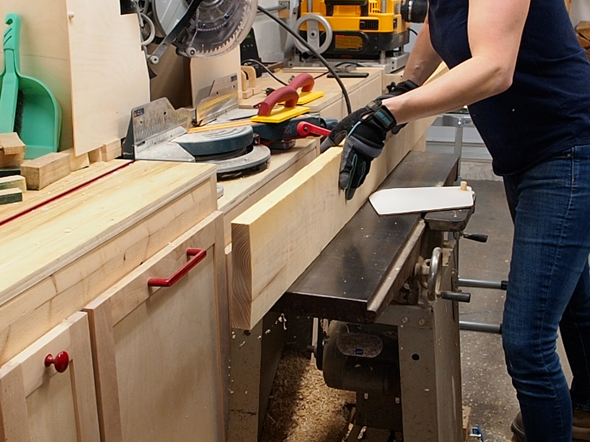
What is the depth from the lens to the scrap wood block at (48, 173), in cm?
137.0
